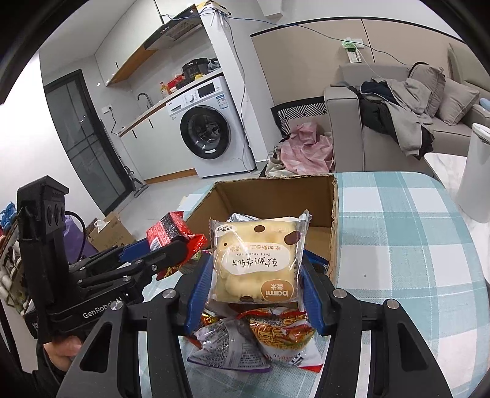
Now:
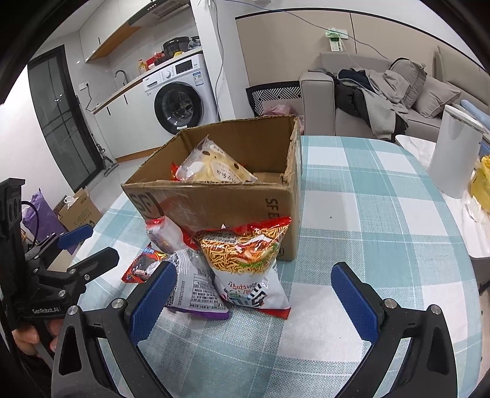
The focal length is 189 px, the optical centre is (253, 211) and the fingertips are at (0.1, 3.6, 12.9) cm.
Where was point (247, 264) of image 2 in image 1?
[290, 344]
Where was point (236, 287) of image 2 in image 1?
[279, 357]
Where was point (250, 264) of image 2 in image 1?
[293, 344]
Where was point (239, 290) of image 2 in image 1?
[282, 359]
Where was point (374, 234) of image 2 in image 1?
[403, 291]
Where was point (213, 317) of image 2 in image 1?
[256, 371]
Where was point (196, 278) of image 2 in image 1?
[244, 346]
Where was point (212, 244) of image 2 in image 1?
[260, 325]
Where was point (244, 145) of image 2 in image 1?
[284, 204]
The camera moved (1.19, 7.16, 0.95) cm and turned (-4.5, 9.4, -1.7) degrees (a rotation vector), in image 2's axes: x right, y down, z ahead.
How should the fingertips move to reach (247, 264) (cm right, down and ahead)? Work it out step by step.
Match in image 1: (290, 344)
Lens distortion: too large to triangulate
Estimated depth ≈ 14.5 cm
Right of the camera = (x − centre x) × depth ÷ focal length = (247 − 253) × 14.5 ÷ 189 = -0.5 cm
Down from the camera = (y − centre y) × depth ÷ focal length = (264 − 211) × 14.5 ÷ 189 = 4.1 cm
Offset = (right, down, depth) − fingertips = (-0.5, 4.1, 14.5) − (0.1, 3.6, 12.9) = (-0.6, 0.5, 1.6) cm
Between the fingers? maybe
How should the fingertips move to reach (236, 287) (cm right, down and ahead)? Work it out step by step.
Match in image 1: (279, 357)
Lens distortion: too large to triangulate
Estimated depth ≈ 15.1 cm
Right of the camera ≈ -1.5 cm
Down from the camera ≈ 6.5 cm
Offset = (right, down, depth) − fingertips = (-1.5, 6.5, 15.1) − (0.1, 3.6, 12.9) = (-1.6, 2.9, 2.2) cm
Between the fingers? no
